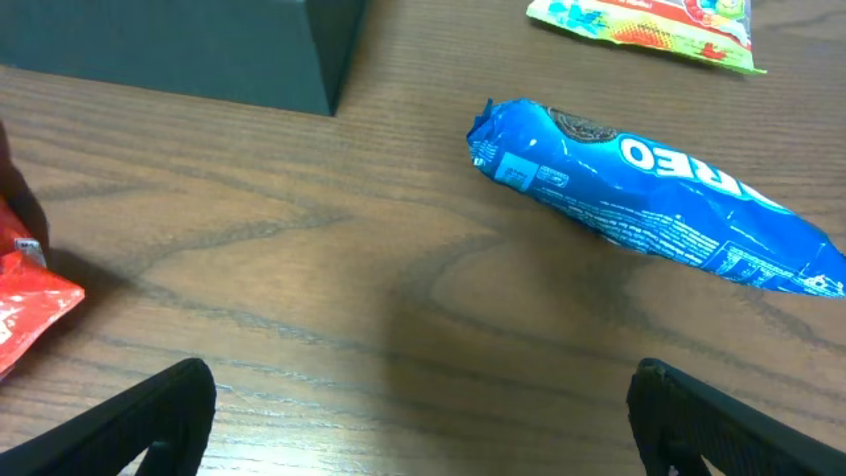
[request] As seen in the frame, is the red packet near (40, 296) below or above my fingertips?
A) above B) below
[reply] A
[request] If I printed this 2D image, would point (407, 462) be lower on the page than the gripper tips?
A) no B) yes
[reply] B
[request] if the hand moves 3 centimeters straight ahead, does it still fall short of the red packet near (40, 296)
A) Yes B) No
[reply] A
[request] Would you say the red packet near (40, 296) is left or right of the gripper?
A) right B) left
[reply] B
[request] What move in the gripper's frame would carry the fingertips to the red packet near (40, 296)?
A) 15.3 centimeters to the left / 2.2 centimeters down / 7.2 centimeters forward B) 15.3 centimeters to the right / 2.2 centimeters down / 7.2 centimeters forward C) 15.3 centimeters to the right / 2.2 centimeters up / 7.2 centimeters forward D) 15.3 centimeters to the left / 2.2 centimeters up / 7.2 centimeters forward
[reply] A
